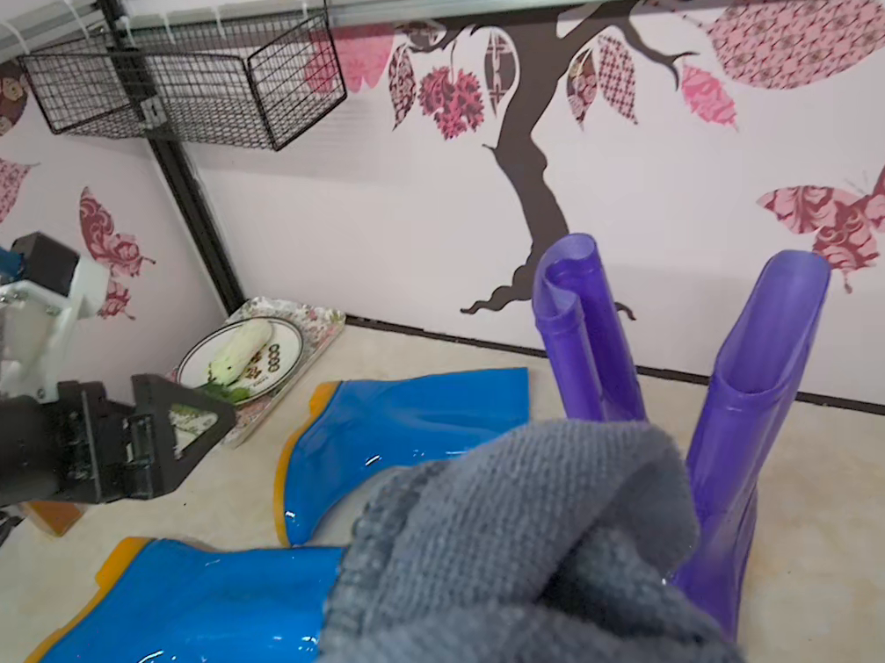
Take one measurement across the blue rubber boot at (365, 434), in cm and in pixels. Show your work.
Physical size ≈ 30.3 cm
Edge pixels: (275, 484), (486, 369)
Size in pixels = √((486 − 275)² + (484 − 369)²) = 240 px
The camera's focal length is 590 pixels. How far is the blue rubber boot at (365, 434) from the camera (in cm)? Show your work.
Distance from the camera = focal length × physical size ÷ size in pixels = 590 × 30.3 ÷ 240 = 74.5 cm
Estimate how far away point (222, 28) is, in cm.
76.4
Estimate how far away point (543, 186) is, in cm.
74.0
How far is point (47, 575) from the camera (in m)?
0.71
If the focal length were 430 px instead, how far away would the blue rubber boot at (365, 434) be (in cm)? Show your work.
Distance from the camera = focal length × physical size ÷ size in pixels = 430 × 30.3 ÷ 240 = 54.3 cm
